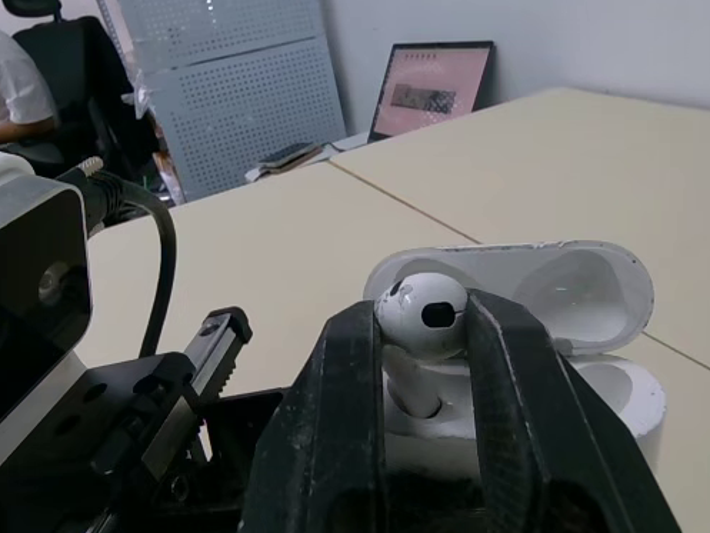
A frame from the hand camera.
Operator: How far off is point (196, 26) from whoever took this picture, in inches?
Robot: 45.5 in
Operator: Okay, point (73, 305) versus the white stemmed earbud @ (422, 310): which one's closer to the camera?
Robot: The white stemmed earbud @ (422, 310)
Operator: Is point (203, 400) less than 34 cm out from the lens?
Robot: Yes
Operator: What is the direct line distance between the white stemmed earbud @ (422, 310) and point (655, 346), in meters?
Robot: 0.265 m
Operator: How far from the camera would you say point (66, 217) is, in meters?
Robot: 0.113 m
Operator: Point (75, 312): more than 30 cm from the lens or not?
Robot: No
